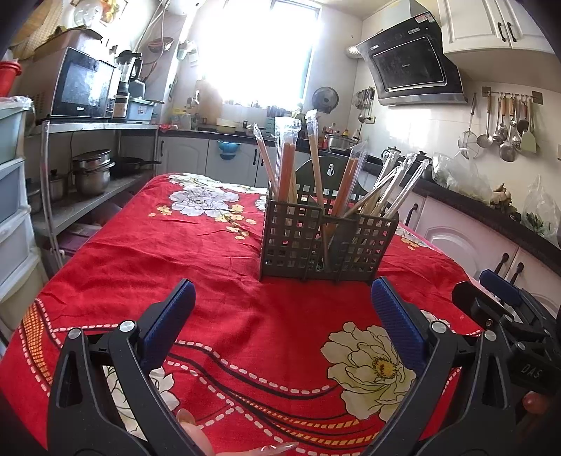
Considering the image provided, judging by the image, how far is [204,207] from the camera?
444 millimetres

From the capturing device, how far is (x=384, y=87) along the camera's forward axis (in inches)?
54.18

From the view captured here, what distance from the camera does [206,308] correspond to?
0.202m

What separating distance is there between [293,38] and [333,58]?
52.2 centimetres

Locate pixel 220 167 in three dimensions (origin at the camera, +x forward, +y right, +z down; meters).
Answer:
(1.603, -0.462, -0.440)

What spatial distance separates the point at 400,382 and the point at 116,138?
2003mm

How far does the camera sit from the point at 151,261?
23.9 centimetres

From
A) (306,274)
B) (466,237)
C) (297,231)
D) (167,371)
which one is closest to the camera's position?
(167,371)

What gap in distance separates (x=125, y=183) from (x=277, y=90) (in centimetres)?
176.6

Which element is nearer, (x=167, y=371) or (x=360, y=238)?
(x=167, y=371)

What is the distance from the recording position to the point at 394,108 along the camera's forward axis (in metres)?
1.434

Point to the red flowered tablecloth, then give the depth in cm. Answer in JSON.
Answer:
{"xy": [217, 280], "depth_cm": 24.2}

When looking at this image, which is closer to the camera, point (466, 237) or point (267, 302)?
point (267, 302)

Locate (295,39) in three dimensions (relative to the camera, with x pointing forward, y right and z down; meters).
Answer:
(1.797, 0.174, -2.101)

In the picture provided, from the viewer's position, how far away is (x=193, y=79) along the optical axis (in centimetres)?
170.2

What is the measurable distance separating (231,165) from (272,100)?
3.256ft

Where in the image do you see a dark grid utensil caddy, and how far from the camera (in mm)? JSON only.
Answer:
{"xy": [326, 241], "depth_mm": 270}

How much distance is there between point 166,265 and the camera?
242 mm

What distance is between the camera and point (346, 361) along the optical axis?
6.49 inches
